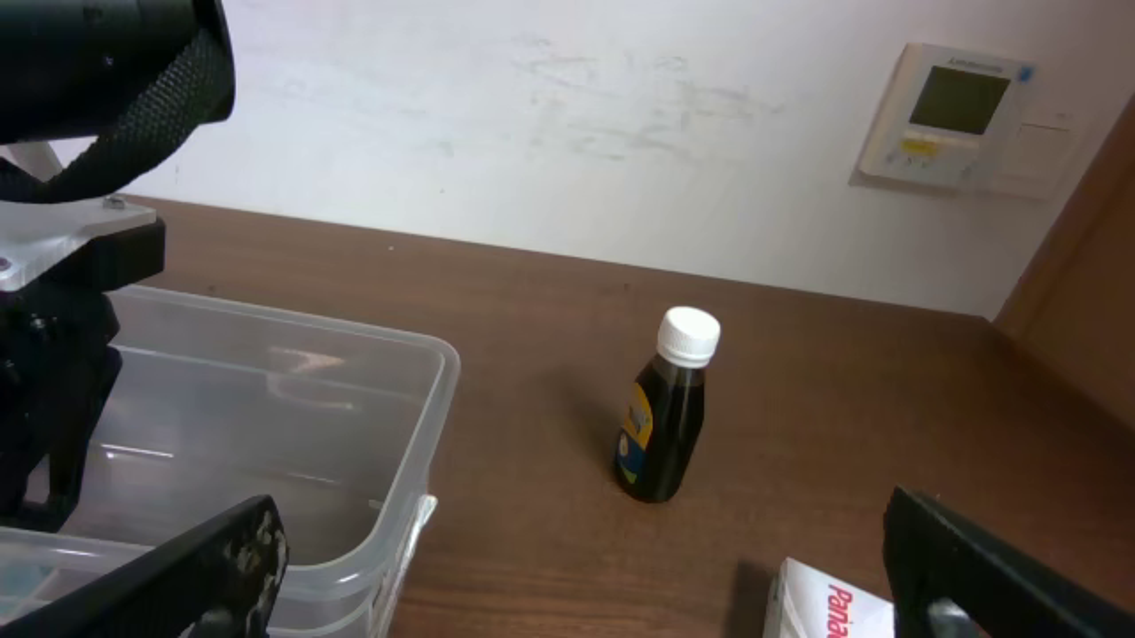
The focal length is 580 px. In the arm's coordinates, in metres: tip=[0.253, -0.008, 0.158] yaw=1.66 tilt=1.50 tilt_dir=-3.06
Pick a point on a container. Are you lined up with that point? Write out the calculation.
Container: at (281, 404)
Where the gripper would land if lowered straight down: below the image
Error right in the image ≈ -0.129 m
Error up in the image ≈ 0.173 m
Image right, in the arm's axes = (cos(yaw), sin(yaw)) = (cos(1.66), sin(1.66)) = (-0.089, 0.996)
Image up, in the arm's axes = (-sin(yaw), cos(yaw)) = (-0.996, -0.089)
Move = error right · image right + error up · image up = -0.129 · (-0.089, 0.996) + 0.173 · (-0.996, -0.089) = (-0.161, -0.144) m
Goal = tip + move = (0.253, -0.008) + (-0.161, -0.144) = (0.092, -0.152) m
Length of the move = √((-0.161)² + (-0.144)²) = 0.216 m
Lined up (within 0.02 m)? 0.216 ≥ 0.02, so no
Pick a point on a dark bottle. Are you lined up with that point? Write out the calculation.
Dark bottle: at (667, 399)
Where the gripper would land if lowered straight down: below the image
Error right in the image ≈ 0.071 m
Error up in the image ≈ 0.181 m
Image right, in the arm's axes = (cos(yaw), sin(yaw)) = (cos(1.66), sin(1.66)) = (-0.089, 0.996)
Image up, in the arm's axes = (-sin(yaw), cos(yaw)) = (-0.996, -0.089)
Move = error right · image right + error up · image up = 0.071 · (-0.089, 0.996) + 0.181 · (-0.996, -0.089) = (-0.187, 0.055) m
Goal = tip + move = (0.253, -0.008) + (-0.187, 0.055) = (0.066, 0.047) m
Length of the move = √((-0.187)² + 0.055²) = 0.195 m
Lined up (within 0.02 m)? 0.195 ≥ 0.02, so no
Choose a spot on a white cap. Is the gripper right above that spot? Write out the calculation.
White cap: at (692, 328)
Where the gripper would land if lowered straight down: below the image
Error right in the image ≈ 0.075 m
Error up in the image ≈ 0.189 m
Image right, in the arm's axes = (cos(yaw), sin(yaw)) = (cos(1.66), sin(1.66)) = (-0.089, 0.996)
Image up, in the arm's axes = (-sin(yaw), cos(yaw)) = (-0.996, -0.089)
Move = error right · image right + error up · image up = 0.075 · (-0.089, 0.996) + 0.189 · (-0.996, -0.089) = (-0.195, 0.058) m
Goal = tip + move = (0.253, -0.008) + (-0.195, 0.058) = (0.058, 0.050) m
Length of the move = √((-0.195)² + 0.058²) = 0.203 m
Lined up (within 0.02 m)? 0.203 ≥ 0.02, so no
